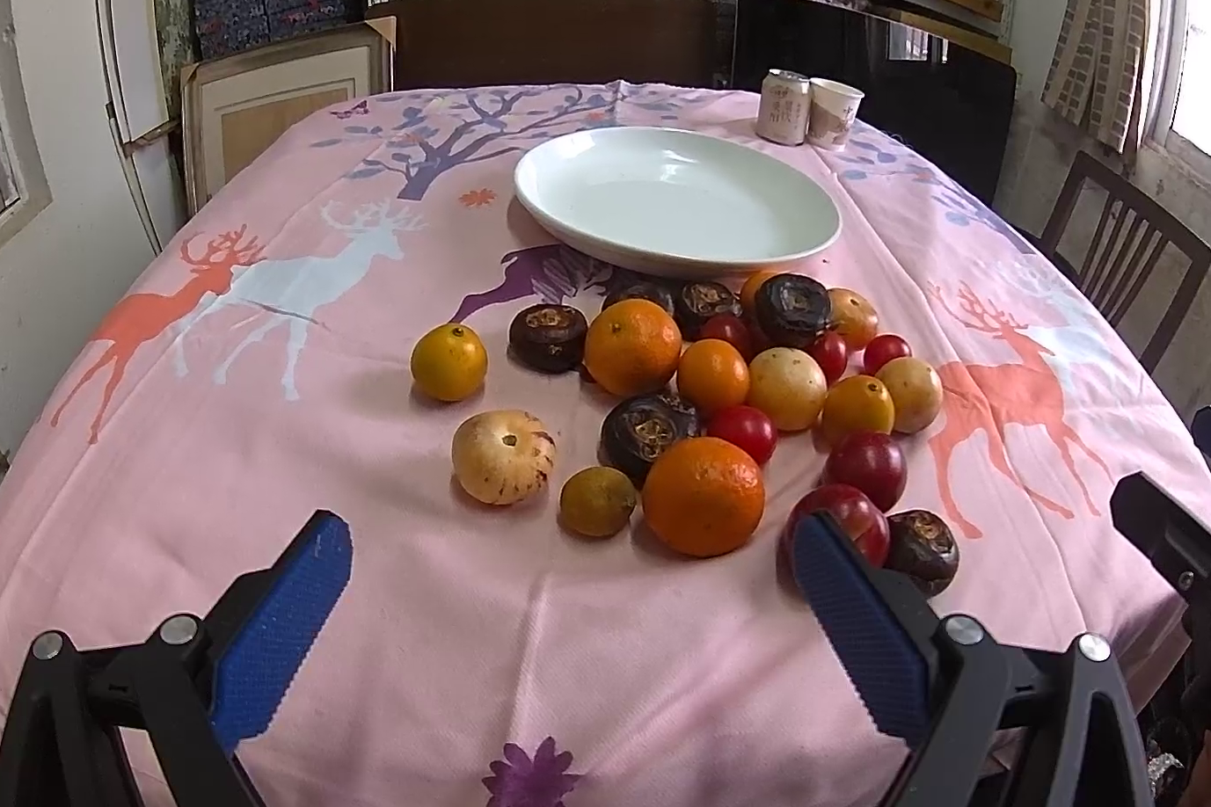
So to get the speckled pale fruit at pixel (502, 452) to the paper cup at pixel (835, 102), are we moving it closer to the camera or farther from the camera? Farther.
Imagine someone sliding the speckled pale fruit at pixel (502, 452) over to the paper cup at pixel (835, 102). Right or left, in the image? Right.
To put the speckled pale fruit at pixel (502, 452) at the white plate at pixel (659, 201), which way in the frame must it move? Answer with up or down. Up.
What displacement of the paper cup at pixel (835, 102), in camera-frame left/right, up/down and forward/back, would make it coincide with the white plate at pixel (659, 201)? Left: 0.255m, down: 0.191m, back: 0.126m.
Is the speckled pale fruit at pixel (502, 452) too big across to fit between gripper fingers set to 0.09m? No.
